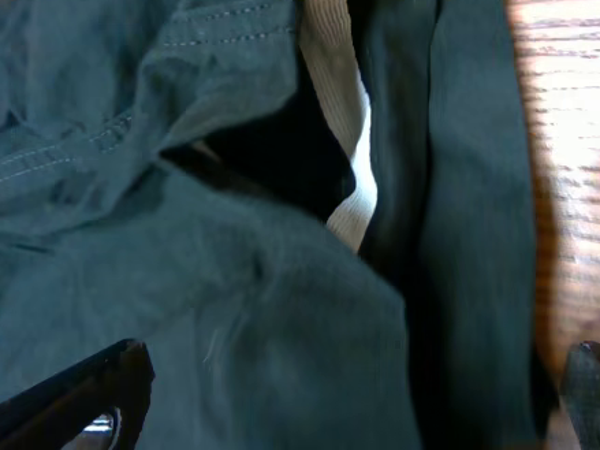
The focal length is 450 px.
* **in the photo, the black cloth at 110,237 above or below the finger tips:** above
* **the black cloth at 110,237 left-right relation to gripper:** left
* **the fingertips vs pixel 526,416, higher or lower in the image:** higher
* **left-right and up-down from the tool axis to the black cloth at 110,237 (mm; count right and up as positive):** [-107, -22]
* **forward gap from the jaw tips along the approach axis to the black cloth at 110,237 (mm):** 94
